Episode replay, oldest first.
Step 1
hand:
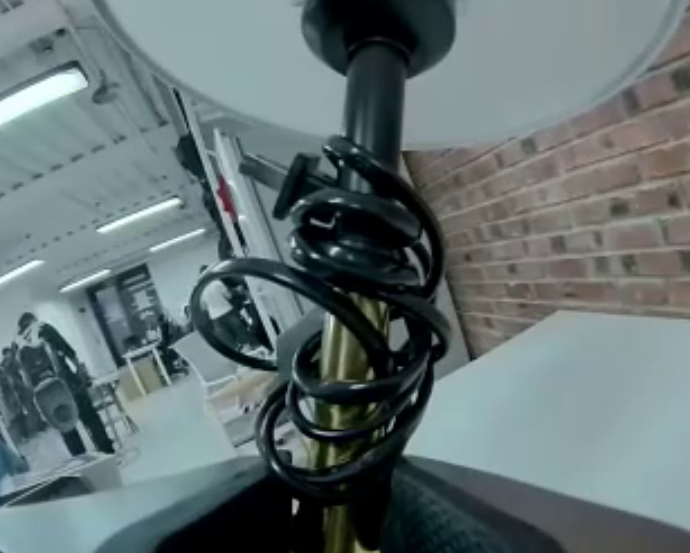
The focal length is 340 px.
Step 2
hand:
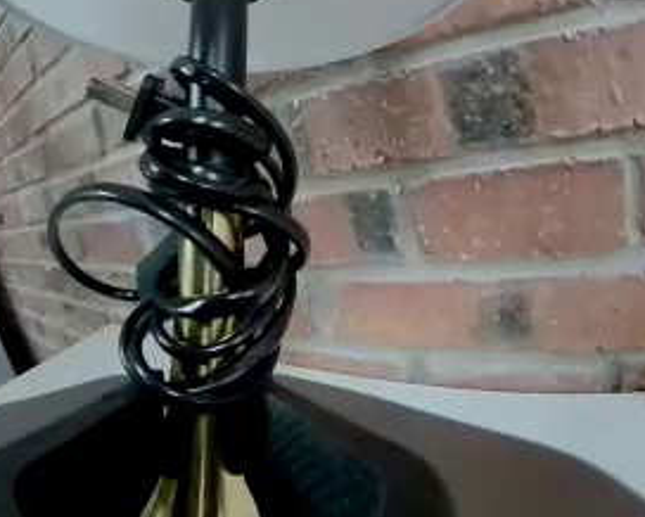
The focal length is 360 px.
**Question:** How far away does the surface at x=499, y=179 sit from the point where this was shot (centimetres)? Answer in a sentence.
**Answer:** The surface at x=499, y=179 sits about 18.4 cm away.

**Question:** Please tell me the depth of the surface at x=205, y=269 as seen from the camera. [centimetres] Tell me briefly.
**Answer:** Approximately 9.4 cm.

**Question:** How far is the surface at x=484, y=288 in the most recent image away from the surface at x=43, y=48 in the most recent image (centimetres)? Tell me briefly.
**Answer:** Around 45.8 cm, point to point.

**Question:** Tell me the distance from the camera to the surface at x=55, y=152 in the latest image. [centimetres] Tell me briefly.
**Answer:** Looks like 32.2 cm.

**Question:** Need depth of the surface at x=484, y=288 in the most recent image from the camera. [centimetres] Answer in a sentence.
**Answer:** The surface at x=484, y=288 in the most recent image sits about 20.9 cm away.

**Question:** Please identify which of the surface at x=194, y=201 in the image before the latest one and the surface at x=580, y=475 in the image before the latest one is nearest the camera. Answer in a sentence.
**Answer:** Pretty sure it's the surface at x=580, y=475 in the image before the latest one.

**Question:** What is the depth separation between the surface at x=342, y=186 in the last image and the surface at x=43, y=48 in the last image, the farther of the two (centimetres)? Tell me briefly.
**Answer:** Around 4.8 cm, I think.

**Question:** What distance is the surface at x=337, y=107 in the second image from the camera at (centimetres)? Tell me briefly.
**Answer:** 19.7 cm.

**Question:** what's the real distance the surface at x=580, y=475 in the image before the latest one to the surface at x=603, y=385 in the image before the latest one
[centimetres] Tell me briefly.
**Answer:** approx 19.3 cm

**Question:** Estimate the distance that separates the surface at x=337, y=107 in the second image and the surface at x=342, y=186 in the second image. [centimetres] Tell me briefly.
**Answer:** About 4.6 cm, straight-line.

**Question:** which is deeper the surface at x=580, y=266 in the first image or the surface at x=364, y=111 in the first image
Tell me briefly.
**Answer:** Looks like the surface at x=580, y=266 in the first image.

